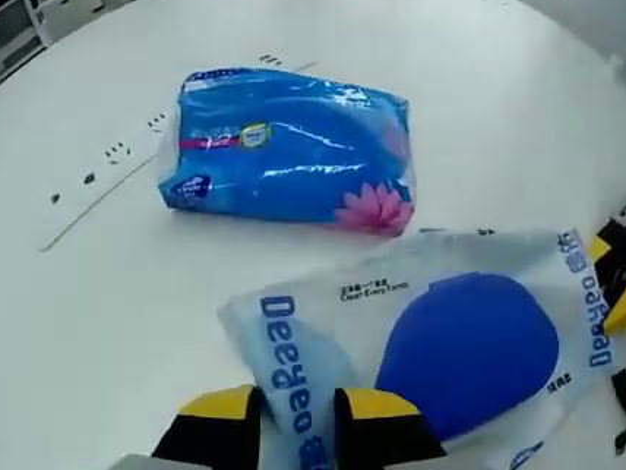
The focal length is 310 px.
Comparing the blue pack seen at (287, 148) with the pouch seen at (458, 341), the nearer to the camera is the pouch.
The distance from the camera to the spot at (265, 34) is 12.3 inches.
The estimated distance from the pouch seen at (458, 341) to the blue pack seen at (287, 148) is 4.9 inches.
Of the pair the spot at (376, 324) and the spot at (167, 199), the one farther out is the spot at (167, 199).
